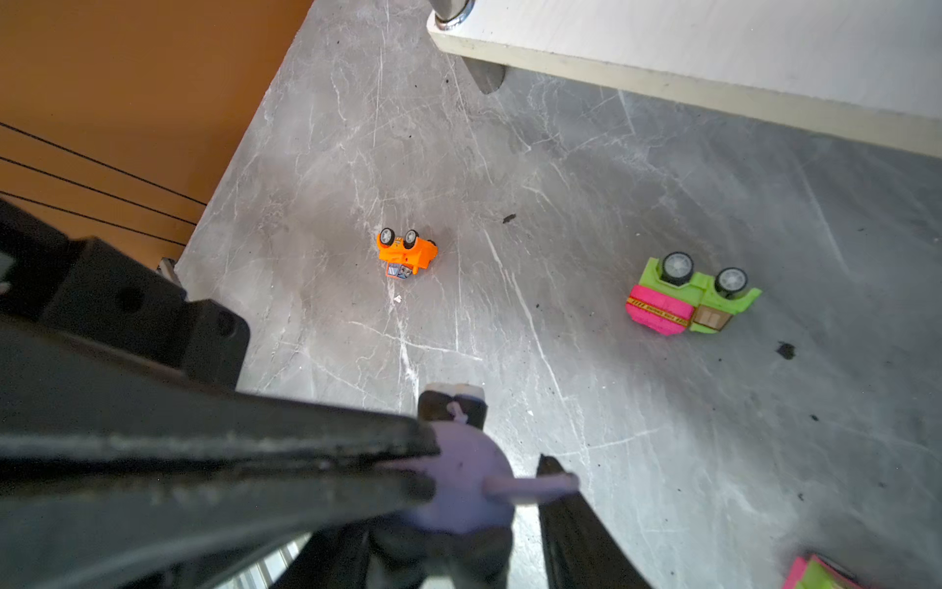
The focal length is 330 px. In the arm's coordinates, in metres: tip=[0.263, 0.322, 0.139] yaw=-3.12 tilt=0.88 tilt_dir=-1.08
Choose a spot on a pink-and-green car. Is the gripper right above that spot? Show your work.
Pink-and-green car: pixel (678, 299)
Spot straight below the gripper: (555, 428)
Gap right in the picture ~ 0.071 m
Gap up in the picture ~ 0.060 m
Picture right, in the arm's axes = (cos(yaw), sin(yaw)) = (cos(-3.12), sin(-3.12)) = (-1.000, -0.022)
Picture up, in the arm's axes = (-sin(yaw), cos(yaw)) = (0.022, -1.000)
Move = gap right * picture right + gap up * picture up = 0.071 * (-1.000, -0.022) + 0.060 * (0.022, -1.000) = (-0.070, -0.062) m
New position = tip + move = (0.263, 0.322) + (-0.070, -0.062) = (0.193, 0.260) m
Length of the move = sqrt((-0.070)**2 + (-0.062)**2) = 0.094 m
Lined up (within 0.02 m)? 0.094 >= 0.02, so no
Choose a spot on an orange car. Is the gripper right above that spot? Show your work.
Orange car: pixel (407, 254)
Spot straight below the gripper: (555, 428)
Gap right in the picture ~ -0.099 m
Gap up in the picture ~ 0.115 m
Picture right, in the arm's axes = (cos(yaw), sin(yaw)) = (cos(-3.12), sin(-3.12)) = (-1.000, -0.022)
Picture up, in the arm's axes = (-sin(yaw), cos(yaw)) = (0.022, -1.000)
Move = gap right * picture right + gap up * picture up = -0.099 * (-1.000, -0.022) + 0.115 * (0.022, -1.000) = (0.102, -0.113) m
New position = tip + move = (0.263, 0.322) + (0.102, -0.113) = (0.365, 0.209) m
Length of the move = sqrt(0.102**2 + (-0.113)**2) = 0.152 m
Lined up (within 0.02 m)? 0.152 >= 0.02, so no
